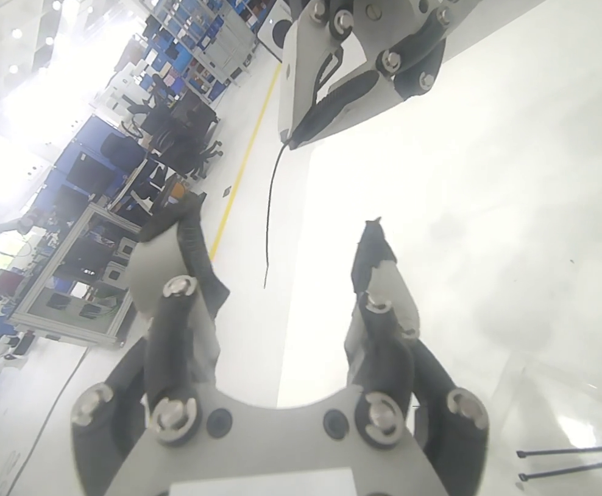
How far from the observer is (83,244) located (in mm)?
2644

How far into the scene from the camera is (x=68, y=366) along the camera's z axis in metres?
3.508

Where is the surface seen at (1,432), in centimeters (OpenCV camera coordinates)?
(-478.4, 291.4, 415.9)

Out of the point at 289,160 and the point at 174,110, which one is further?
the point at 174,110

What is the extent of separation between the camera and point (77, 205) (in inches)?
107.53

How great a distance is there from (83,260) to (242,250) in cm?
192.0

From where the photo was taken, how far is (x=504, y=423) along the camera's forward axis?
268 millimetres

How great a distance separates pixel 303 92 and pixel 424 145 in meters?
0.380

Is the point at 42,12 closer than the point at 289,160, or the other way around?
the point at 289,160

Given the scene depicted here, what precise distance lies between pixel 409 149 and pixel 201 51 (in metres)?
6.291

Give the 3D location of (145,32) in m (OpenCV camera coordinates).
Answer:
(-3.558, -4.950, 5.617)

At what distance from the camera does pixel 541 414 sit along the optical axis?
0.839 feet

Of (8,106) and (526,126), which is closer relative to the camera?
(526,126)

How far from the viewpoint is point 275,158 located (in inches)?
92.65

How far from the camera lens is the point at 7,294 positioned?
2.340 meters

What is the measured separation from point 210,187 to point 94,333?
1910 millimetres

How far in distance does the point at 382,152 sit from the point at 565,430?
441mm

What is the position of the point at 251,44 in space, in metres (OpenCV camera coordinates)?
(-1.031, -4.172, 5.197)

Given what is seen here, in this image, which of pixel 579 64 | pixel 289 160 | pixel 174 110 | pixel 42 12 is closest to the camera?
pixel 579 64

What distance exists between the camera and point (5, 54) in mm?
5220

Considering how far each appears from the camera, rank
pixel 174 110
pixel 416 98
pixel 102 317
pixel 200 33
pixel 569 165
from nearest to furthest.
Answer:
pixel 569 165 → pixel 416 98 → pixel 102 317 → pixel 174 110 → pixel 200 33

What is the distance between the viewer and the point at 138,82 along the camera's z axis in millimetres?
3693

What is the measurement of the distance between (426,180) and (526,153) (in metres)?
0.118
